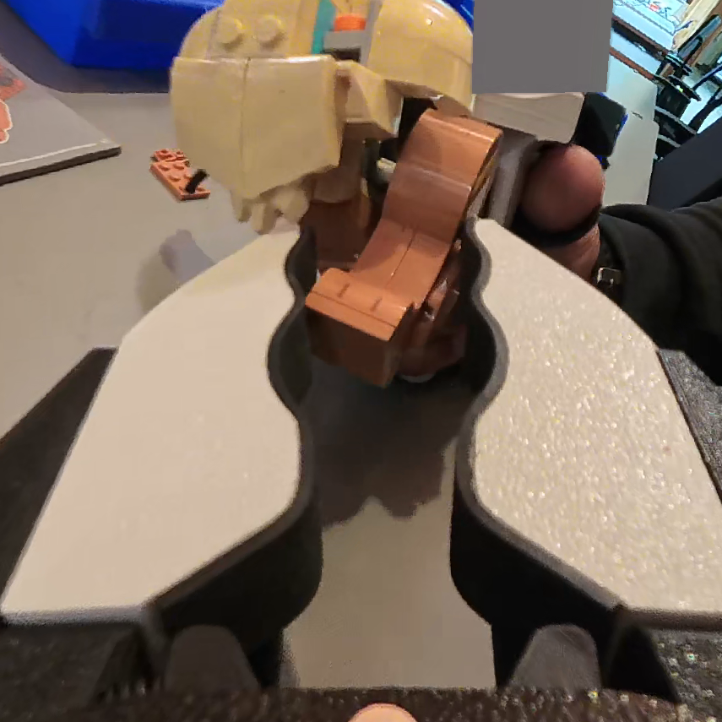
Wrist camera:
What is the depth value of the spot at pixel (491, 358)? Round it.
about 9 cm

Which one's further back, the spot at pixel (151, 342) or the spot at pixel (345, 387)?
the spot at pixel (345, 387)

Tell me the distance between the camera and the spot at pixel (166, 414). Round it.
about 8 cm

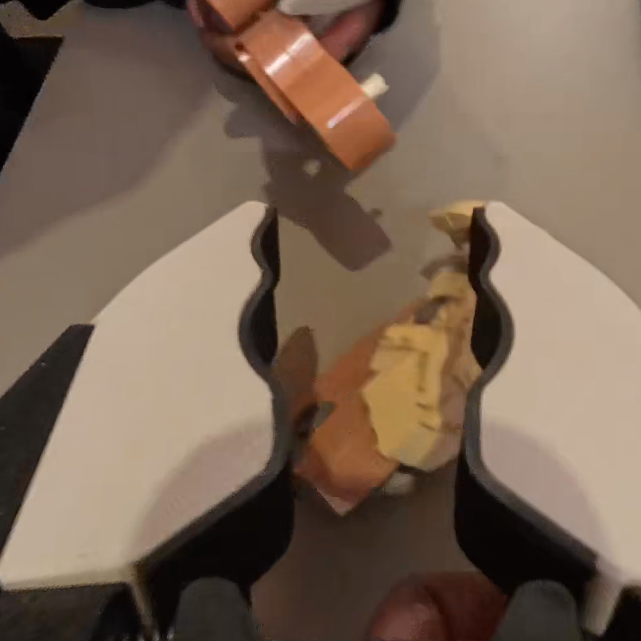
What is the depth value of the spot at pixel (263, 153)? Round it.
about 28 cm

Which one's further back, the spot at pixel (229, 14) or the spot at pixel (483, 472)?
the spot at pixel (229, 14)

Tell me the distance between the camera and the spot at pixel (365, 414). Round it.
about 18 cm

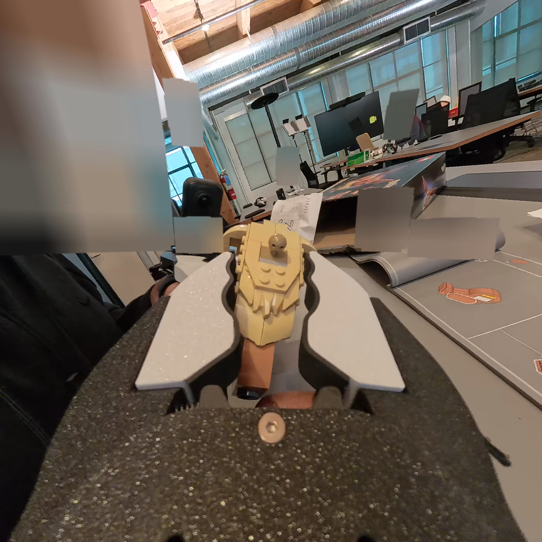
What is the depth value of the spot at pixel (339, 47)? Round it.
about 428 cm

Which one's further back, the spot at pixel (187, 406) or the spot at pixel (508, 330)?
the spot at pixel (508, 330)

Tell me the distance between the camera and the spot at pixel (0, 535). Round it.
about 12 cm

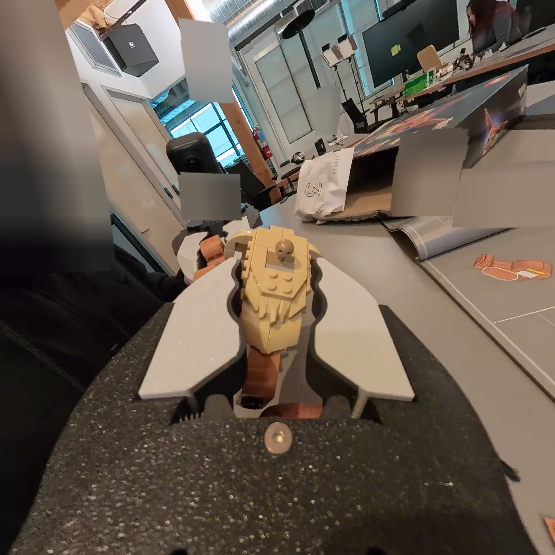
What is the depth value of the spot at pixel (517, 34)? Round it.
about 211 cm

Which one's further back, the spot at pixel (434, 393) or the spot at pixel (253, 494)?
the spot at pixel (434, 393)

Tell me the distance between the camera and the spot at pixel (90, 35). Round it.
about 282 cm

